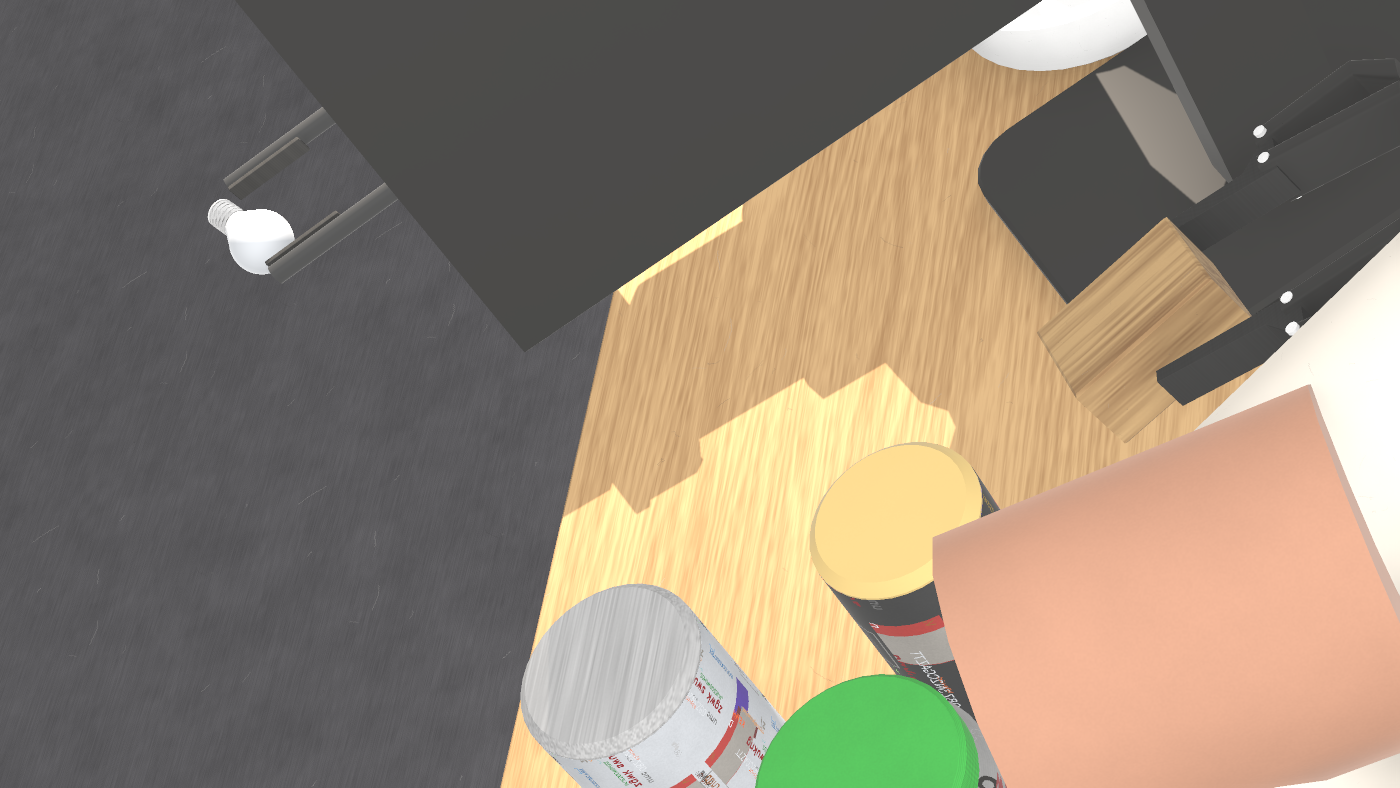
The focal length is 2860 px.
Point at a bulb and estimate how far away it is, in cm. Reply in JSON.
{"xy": [251, 234], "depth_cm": 127.1}
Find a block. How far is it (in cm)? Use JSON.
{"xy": [1139, 327], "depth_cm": 98.7}
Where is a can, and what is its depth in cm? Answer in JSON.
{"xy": [644, 697], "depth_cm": 102.5}
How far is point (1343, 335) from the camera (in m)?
0.752
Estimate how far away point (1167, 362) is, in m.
0.990
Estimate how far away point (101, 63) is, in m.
3.295
